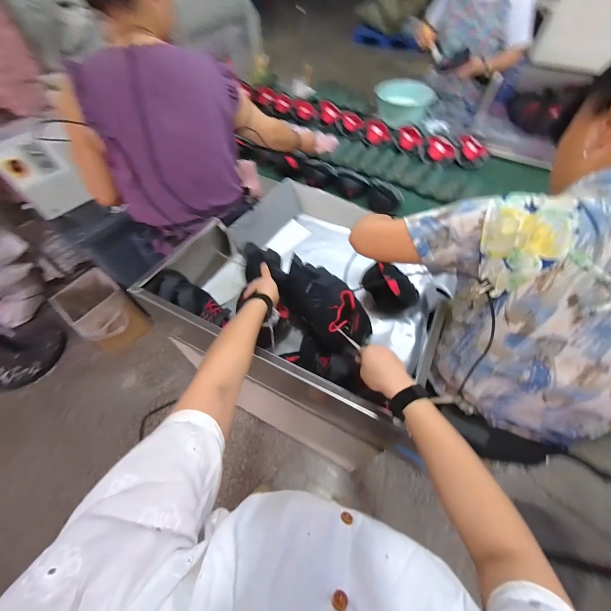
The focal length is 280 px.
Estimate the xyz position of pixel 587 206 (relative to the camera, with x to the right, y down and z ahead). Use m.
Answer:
(0.410, -0.144, 0.402)

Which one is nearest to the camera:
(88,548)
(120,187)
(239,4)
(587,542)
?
(88,548)

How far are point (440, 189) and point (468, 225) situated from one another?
36.56 inches

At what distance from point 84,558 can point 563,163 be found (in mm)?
762

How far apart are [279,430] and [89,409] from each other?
1.07 m

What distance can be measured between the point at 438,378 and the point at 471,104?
1.70 meters

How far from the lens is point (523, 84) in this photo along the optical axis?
4.992 feet

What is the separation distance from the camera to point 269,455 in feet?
4.34

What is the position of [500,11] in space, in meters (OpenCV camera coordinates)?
(0.937, -1.407, 1.327)

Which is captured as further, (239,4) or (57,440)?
(239,4)

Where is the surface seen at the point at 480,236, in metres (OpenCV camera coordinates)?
(0.298, -0.118, 0.472)

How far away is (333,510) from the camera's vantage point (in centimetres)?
29.1

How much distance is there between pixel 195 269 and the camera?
908 millimetres

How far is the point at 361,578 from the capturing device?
0.770 feet

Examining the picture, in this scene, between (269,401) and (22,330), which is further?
(22,330)

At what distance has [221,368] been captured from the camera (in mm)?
394

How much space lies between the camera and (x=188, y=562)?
0.641 feet

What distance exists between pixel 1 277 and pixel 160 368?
1107mm

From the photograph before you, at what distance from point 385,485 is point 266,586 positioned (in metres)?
1.23

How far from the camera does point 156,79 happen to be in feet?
2.16

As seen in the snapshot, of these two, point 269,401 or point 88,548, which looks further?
point 269,401

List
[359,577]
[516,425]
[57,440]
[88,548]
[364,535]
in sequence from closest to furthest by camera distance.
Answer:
1. [88,548]
2. [359,577]
3. [364,535]
4. [516,425]
5. [57,440]

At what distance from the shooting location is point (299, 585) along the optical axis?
221 mm
